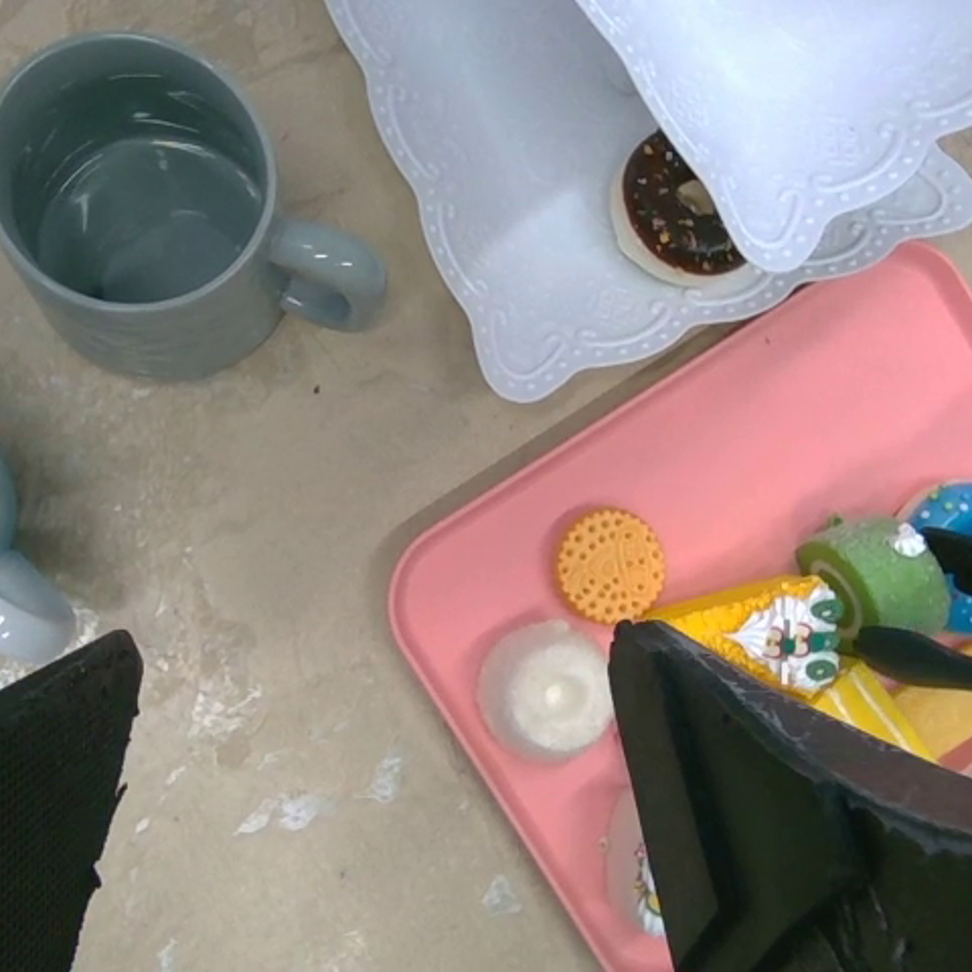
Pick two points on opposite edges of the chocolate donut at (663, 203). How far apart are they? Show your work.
Actual size: about 6.0 cm
Edges: (629, 156), (699, 282)
Size in the image = sqrt((699 - 629)^2 + (282 - 156)^2) = 144 px
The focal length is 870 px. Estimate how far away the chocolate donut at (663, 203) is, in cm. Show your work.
Depth = focal length * actual size / size in the image = 870 * 6.0 / 144 = 36.2 cm
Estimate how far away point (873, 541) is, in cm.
35.1
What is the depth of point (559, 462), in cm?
36.9
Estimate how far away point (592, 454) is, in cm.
37.1
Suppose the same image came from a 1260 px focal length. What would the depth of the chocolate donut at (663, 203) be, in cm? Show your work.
Depth = focal length * actual size / size in the image = 1260 * 6.0 / 144 = 52.5 cm
